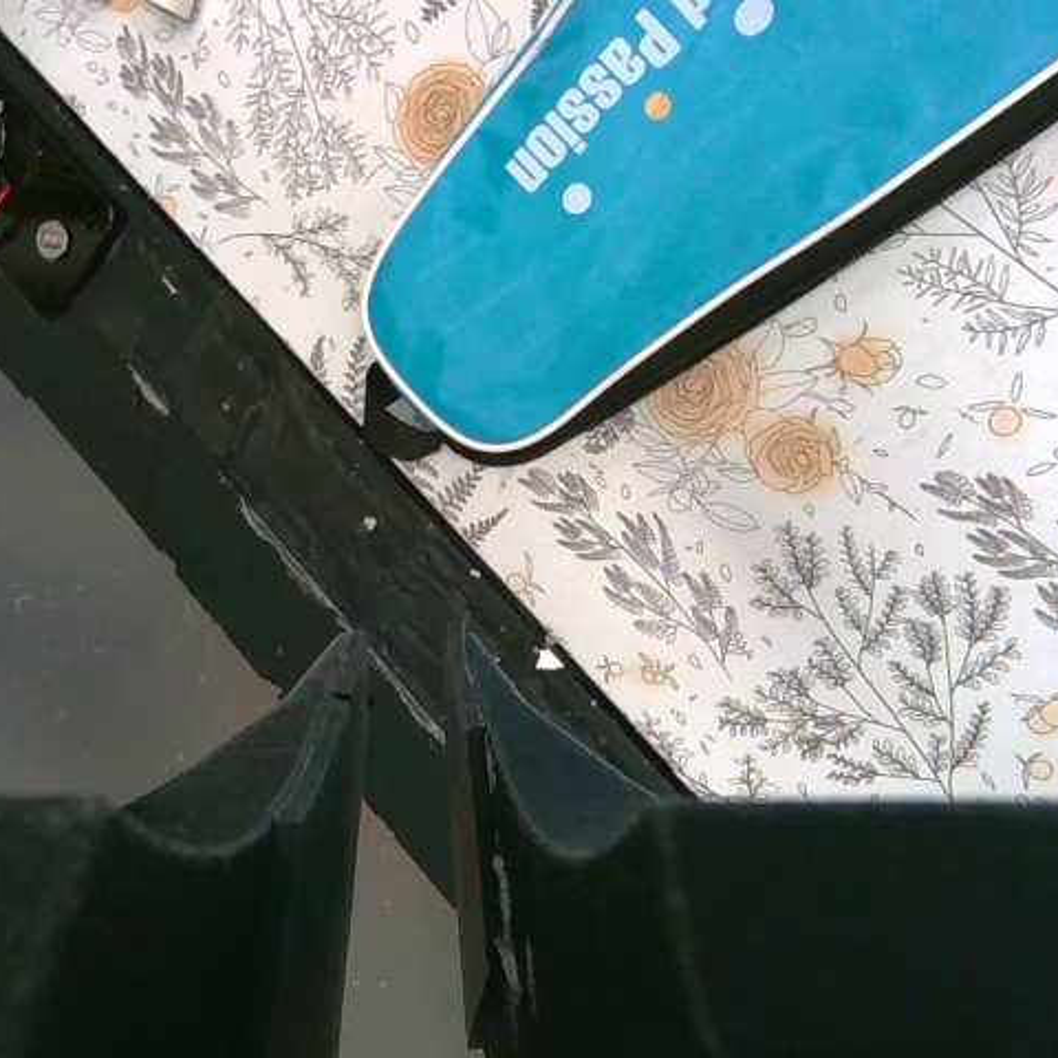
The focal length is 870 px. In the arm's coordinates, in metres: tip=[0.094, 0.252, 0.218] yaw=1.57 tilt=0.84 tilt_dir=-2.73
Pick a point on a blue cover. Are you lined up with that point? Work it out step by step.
Blue cover: at (664, 148)
Going straight down, the gripper lands at: (629, 529)
Gap right in the image: about 0.014 m
Gap up in the image: about 0.134 m
Image right, in the arm's axes = (cos(yaw), sin(yaw)) = (cos(1.57), sin(1.57)) = (0.001, 1.000)
Image up, in the arm's axes = (-sin(yaw), cos(yaw)) = (-1.000, 0.001)
Move = gap right * image right + gap up * image up = 0.014 * (0.001, 1.000) + 0.134 * (-1.000, 0.001) = (-0.134, 0.014) m
Target = tip + move = (0.094, 0.252) + (-0.134, 0.014) = (-0.040, 0.266) m
Length of the move = sqrt((-0.134)^2 + 0.014^2) = 0.135 m
Lined up (within 0.02 m)? 0.135 >= 0.02, so no
